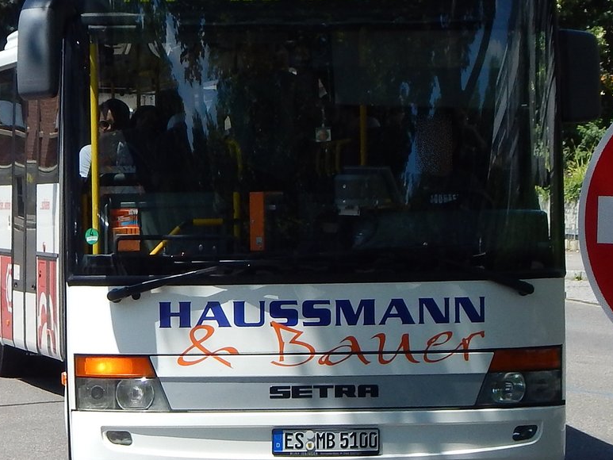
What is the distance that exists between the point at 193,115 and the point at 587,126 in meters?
37.7

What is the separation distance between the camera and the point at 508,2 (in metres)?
6.72

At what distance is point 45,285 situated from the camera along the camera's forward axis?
10747mm

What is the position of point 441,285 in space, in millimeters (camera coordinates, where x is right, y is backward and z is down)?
(638, -6538, 264)

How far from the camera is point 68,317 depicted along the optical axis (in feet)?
21.6

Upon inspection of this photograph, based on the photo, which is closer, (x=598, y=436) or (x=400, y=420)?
(x=400, y=420)

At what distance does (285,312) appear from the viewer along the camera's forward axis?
255 inches

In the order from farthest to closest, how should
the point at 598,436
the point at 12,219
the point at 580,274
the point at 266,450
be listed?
the point at 580,274 > the point at 12,219 > the point at 598,436 > the point at 266,450

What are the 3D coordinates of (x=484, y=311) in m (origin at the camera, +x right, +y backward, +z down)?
(0.85, -6.56, 0.39)

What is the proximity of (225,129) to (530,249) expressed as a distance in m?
1.57

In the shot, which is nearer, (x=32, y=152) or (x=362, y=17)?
(x=362, y=17)

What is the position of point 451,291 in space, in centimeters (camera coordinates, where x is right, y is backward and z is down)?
(69, -654, 29)

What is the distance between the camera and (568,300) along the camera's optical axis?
24.0 m

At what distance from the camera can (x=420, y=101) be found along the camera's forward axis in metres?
6.64

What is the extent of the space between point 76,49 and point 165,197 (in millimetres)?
832

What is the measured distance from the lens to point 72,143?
661 cm

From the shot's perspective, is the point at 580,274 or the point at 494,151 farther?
the point at 580,274

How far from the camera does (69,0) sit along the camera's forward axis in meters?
6.55

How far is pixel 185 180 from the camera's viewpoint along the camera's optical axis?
6.59 meters

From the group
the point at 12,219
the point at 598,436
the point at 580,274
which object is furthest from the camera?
the point at 580,274

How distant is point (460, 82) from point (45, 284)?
506 centimetres

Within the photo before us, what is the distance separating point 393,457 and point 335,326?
67 cm

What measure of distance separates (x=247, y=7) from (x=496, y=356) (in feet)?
6.73
